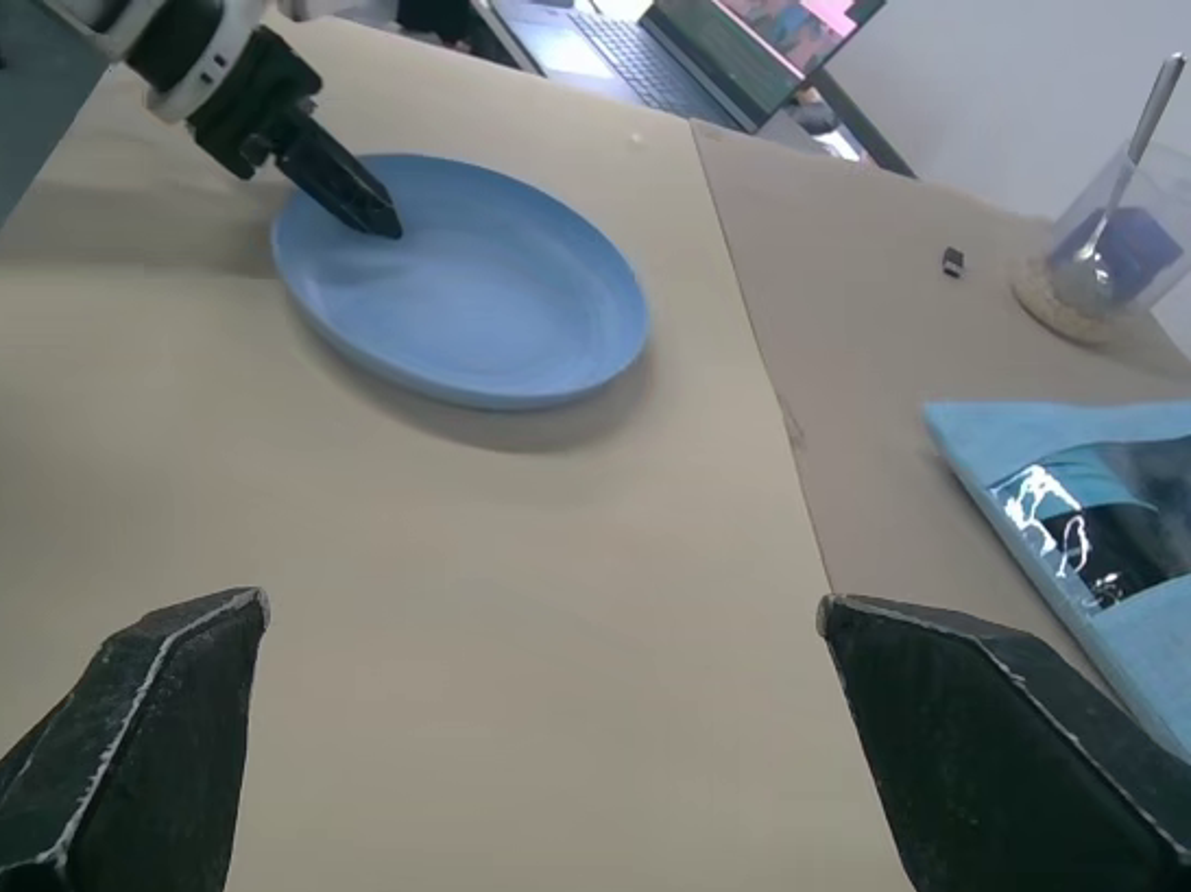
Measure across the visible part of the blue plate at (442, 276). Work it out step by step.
Real span ~ 19.0 cm
Edges: (275, 221), (644, 344)
Apparent span = sqrt((644 - 275)**2 + (344 - 221)**2) = 389 px
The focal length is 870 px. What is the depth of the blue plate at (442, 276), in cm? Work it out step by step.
Depth = focal length * real span / apparent span = 870 * 19.0 / 389 = 42.5 cm
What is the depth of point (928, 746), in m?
0.082
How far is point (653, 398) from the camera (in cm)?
44.5
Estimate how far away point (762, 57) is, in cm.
104.6
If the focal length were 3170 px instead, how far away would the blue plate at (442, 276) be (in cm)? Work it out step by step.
Depth = focal length * real span / apparent span = 3170 * 19.0 / 389 = 154.8 cm
